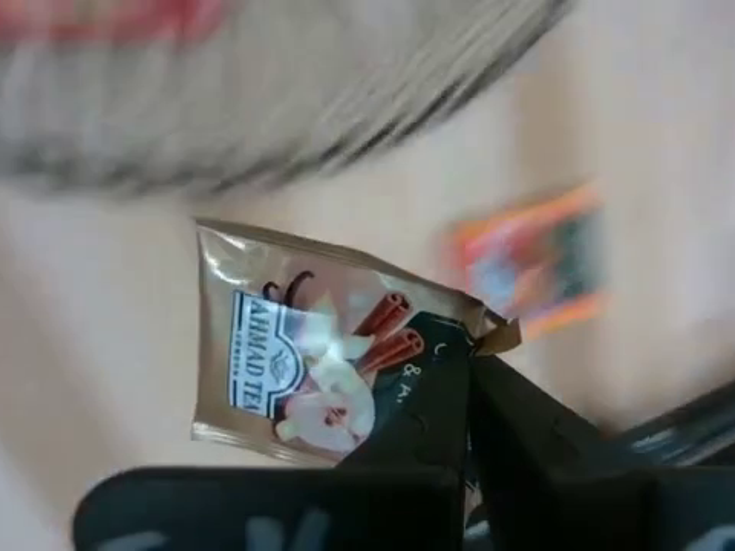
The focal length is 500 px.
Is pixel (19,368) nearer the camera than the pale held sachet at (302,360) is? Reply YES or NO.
NO
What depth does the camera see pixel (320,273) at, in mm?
107 millimeters
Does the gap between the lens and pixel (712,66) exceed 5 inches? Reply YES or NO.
YES
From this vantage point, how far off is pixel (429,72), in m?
0.181 meters
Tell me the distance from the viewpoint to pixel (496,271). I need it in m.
0.221 meters
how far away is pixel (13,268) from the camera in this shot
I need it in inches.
6.9 inches
